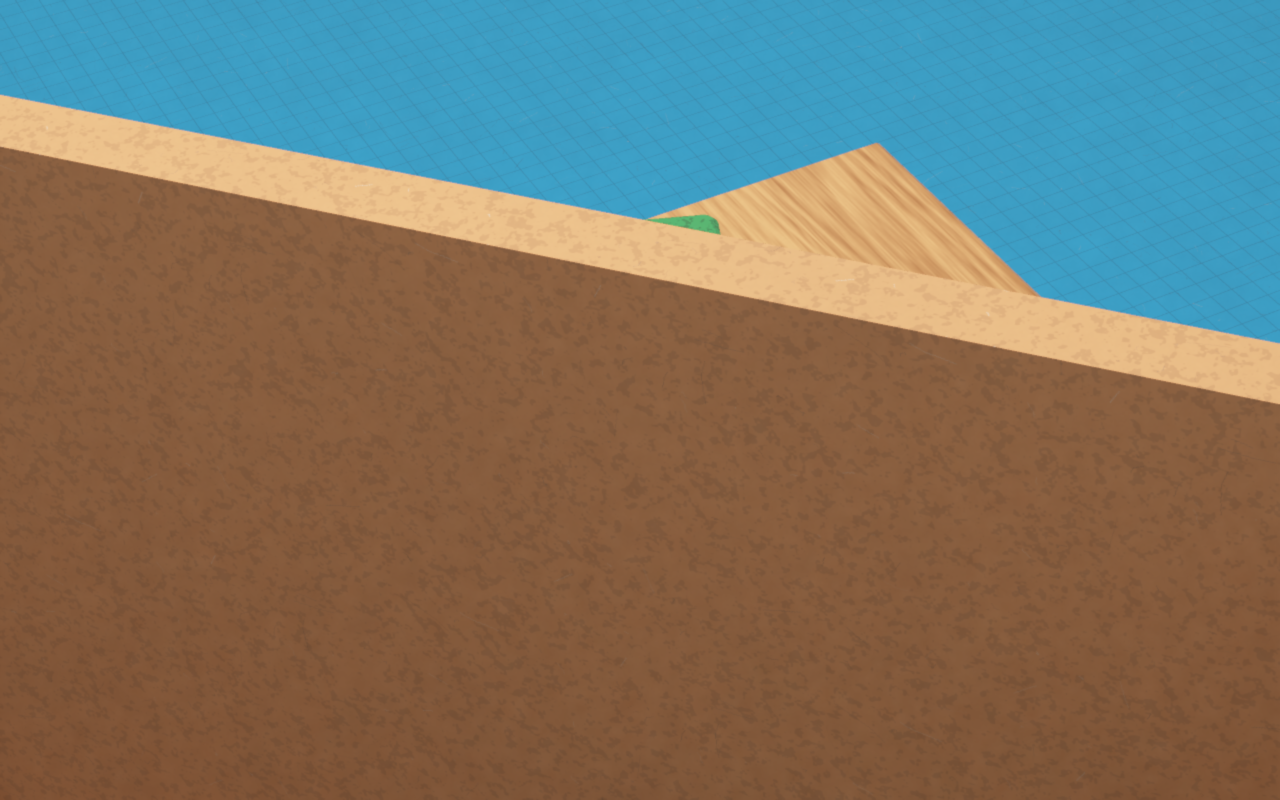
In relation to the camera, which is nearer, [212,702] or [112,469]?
[112,469]

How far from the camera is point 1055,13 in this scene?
208.4cm

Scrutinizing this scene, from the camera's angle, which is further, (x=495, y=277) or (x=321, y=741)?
(x=321, y=741)

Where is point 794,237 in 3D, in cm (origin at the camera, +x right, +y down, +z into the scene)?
(3.4, -3.6, 58.5)

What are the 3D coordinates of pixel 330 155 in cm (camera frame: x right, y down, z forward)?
(-23.1, -18.2, 197.7)

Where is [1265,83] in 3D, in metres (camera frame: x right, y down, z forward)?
(0.471, -0.238, 1.995)

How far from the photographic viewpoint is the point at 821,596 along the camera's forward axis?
314 mm

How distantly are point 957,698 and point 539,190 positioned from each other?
1628 millimetres

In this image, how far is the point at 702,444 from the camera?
0.306 m

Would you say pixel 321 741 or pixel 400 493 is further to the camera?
pixel 321 741

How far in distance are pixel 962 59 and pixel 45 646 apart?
5.638 feet

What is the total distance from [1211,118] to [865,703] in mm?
1704

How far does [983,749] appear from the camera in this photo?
0.320 meters

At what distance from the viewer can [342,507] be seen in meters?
0.337

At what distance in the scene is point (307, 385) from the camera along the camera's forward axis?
325 mm

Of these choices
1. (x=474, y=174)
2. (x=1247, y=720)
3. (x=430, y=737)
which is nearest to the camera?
(x=1247, y=720)

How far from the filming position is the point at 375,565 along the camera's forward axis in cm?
34.1

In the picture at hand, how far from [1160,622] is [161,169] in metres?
0.127

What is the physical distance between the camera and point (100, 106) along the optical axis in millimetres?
2043

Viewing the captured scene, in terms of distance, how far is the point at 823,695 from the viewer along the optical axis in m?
0.325

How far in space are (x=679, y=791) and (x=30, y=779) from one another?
113 mm

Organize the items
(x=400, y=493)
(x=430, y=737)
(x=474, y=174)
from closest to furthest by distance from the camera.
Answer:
(x=400, y=493) < (x=430, y=737) < (x=474, y=174)

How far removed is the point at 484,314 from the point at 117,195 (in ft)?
0.158
